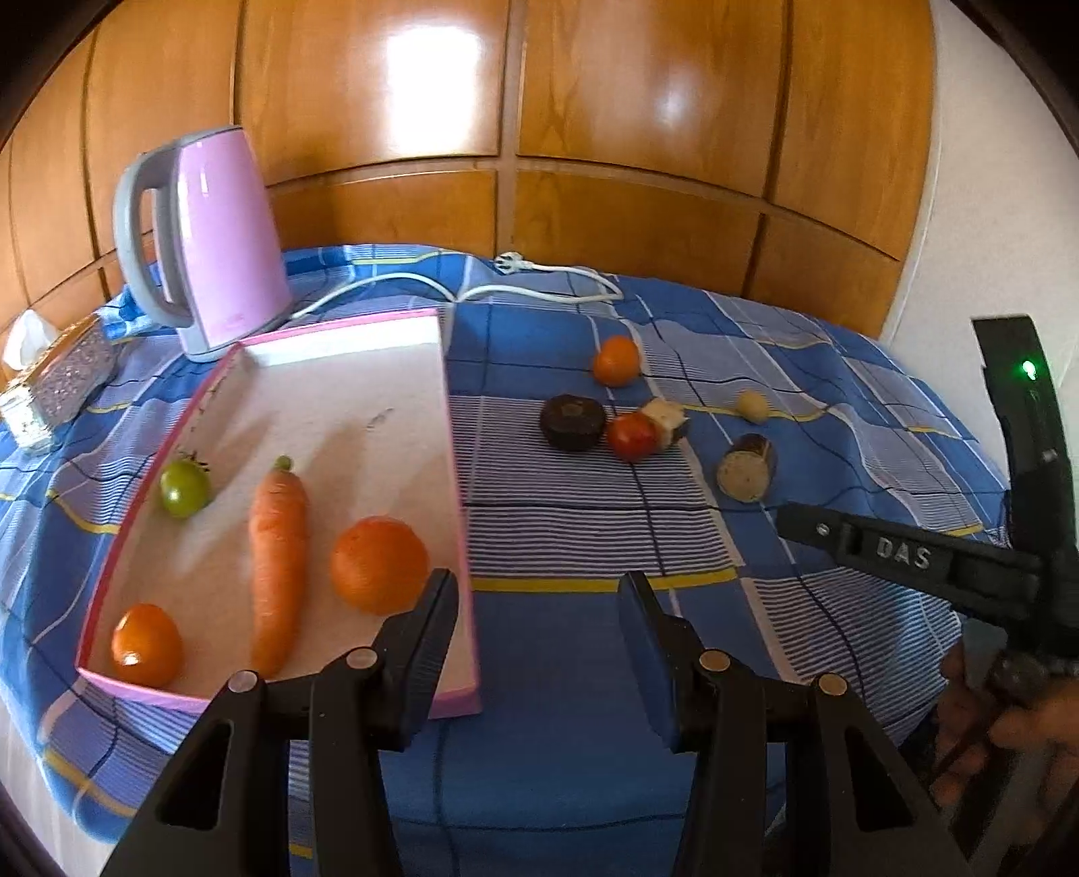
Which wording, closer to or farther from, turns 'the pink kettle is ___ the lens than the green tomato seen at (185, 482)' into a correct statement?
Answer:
Farther from.
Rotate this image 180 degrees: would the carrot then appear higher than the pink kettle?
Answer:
Yes.
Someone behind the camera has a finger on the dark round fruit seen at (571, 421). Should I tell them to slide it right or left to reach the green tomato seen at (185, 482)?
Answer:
Left.
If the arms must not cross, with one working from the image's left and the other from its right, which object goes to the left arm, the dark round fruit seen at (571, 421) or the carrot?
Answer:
The carrot.
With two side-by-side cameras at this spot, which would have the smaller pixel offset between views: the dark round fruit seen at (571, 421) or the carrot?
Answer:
The dark round fruit.
